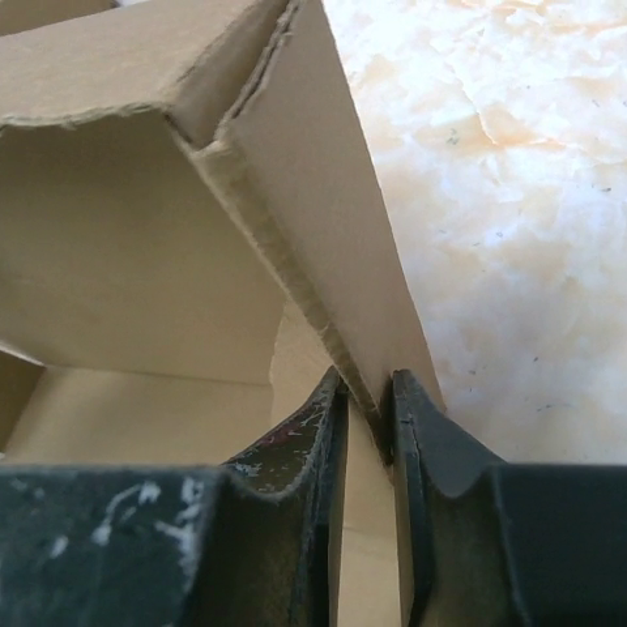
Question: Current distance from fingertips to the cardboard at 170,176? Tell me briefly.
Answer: Measured from the fingertips, the cardboard at 170,176 is 8.9 cm away.

